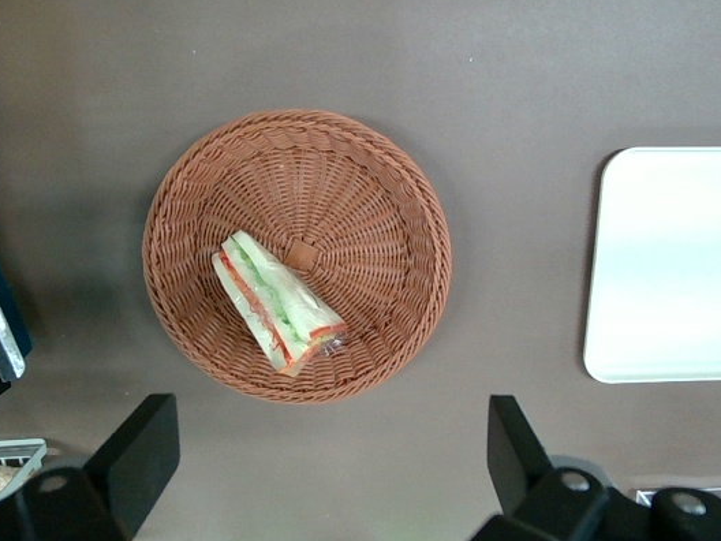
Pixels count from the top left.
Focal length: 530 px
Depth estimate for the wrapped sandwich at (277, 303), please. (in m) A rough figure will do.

0.48 m

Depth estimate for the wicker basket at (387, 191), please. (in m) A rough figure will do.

0.54 m

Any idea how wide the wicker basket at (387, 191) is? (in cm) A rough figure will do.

29 cm

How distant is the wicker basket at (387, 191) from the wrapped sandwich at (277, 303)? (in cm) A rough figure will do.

16 cm

